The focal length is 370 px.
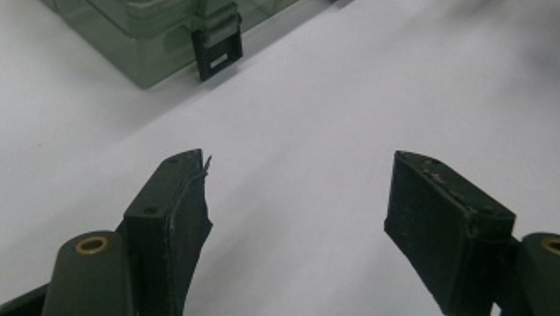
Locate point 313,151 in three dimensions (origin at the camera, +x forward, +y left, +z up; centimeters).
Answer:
(17.6, -1.6, 0.3)

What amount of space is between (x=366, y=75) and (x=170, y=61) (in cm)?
11.1

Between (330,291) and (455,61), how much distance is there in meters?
0.180

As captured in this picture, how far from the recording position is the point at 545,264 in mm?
63

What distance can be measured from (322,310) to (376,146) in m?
0.088

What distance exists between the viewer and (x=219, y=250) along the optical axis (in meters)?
0.138

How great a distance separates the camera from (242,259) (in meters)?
0.139

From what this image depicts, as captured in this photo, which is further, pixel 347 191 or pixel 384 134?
pixel 384 134

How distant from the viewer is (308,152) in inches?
6.89

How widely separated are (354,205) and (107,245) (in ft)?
0.392

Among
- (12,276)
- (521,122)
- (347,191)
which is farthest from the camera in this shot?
(521,122)

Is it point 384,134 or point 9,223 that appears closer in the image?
point 9,223

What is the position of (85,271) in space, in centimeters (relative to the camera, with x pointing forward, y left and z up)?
(5.9, 3.3, -1.9)

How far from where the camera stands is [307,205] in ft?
0.522

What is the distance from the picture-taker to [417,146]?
0.640 feet

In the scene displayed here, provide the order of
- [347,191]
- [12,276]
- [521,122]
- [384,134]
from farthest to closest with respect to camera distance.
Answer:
1. [521,122]
2. [384,134]
3. [347,191]
4. [12,276]

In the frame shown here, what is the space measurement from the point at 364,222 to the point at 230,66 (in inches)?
4.05

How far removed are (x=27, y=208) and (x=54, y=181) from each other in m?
0.014

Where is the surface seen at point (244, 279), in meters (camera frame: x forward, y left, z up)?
(0.135, 0.013, -0.046)

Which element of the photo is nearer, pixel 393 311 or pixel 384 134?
pixel 393 311

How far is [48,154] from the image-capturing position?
142 mm

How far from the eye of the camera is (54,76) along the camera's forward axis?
162 mm

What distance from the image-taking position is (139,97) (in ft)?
0.551
